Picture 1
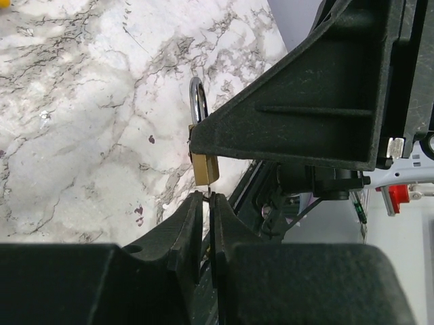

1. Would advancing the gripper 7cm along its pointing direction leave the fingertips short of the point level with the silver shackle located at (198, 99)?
no
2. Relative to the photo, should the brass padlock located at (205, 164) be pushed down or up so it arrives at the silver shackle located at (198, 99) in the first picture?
up
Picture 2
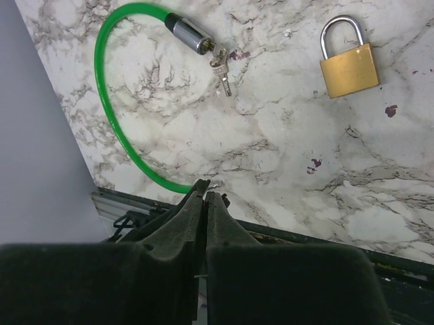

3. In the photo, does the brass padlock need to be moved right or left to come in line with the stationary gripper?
left
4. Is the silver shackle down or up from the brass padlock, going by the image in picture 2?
up
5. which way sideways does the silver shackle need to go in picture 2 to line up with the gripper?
left
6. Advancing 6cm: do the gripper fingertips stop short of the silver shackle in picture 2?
yes
